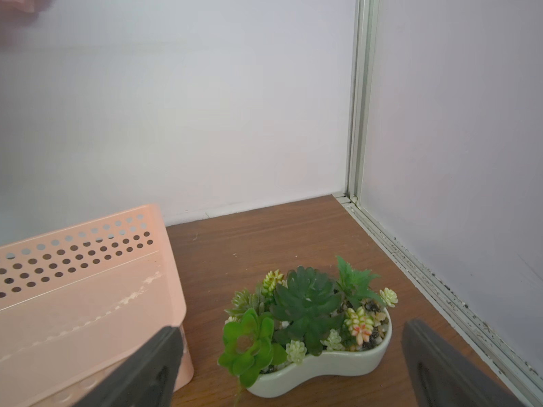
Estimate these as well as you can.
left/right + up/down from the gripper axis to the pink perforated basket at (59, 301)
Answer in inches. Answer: left: 12.6 inches and down: 6.9 inches
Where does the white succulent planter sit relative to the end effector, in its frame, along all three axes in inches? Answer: right: 2.0 inches, down: 4.7 inches and forward: 2.4 inches
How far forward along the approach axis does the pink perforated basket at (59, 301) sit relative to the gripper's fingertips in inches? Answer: approximately 6.8 inches
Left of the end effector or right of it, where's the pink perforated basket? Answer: left
